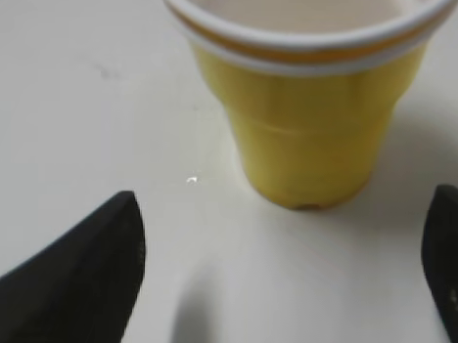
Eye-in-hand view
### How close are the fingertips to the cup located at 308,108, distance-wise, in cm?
4 cm

